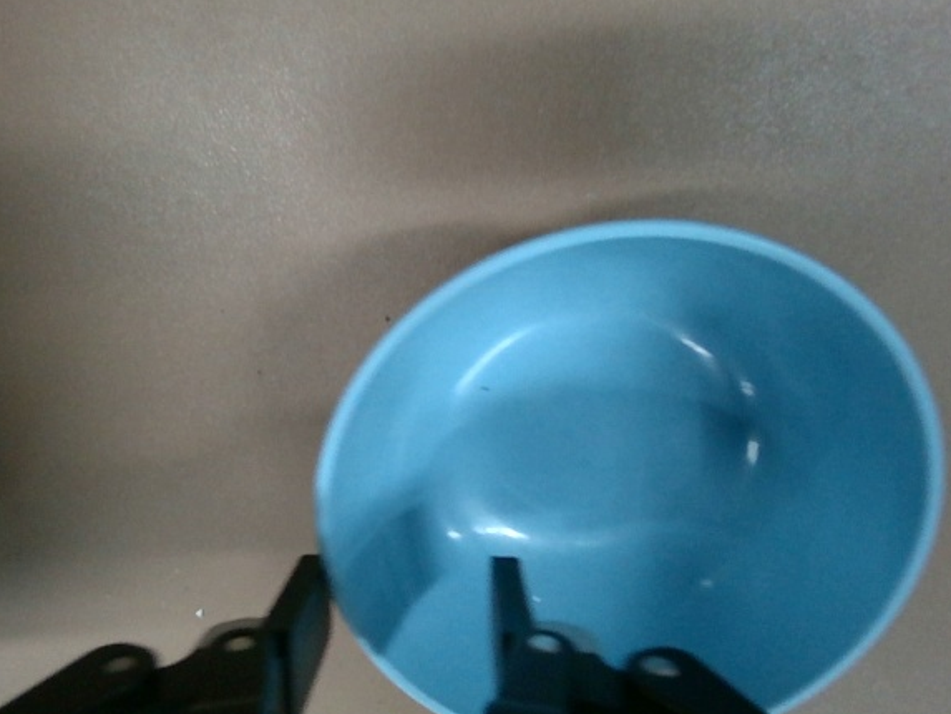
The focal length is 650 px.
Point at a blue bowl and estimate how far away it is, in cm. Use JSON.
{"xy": [663, 412], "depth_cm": 17.1}
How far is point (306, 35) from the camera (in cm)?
15.2
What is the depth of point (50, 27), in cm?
15.2
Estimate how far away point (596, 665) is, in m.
0.12
